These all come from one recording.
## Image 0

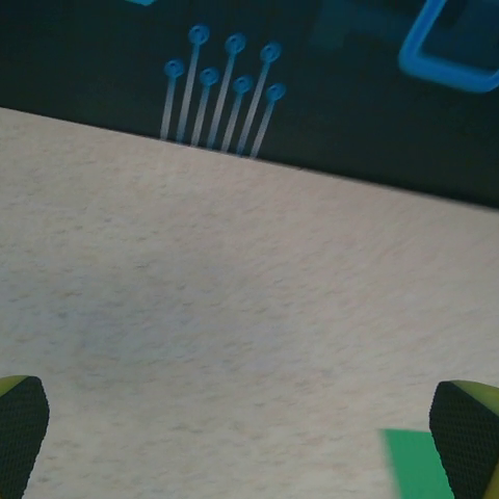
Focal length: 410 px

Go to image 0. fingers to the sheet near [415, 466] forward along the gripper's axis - 13 cm
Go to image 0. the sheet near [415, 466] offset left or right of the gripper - 13 cm to the right
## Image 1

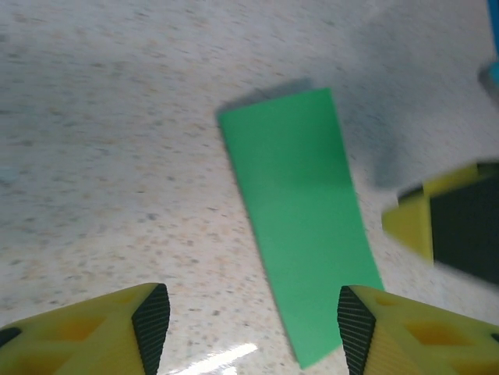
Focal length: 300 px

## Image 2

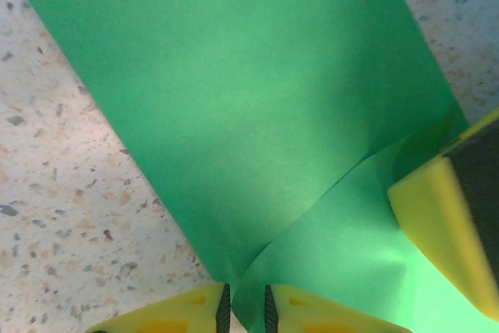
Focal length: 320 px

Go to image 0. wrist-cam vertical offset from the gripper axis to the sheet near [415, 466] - 20 cm down
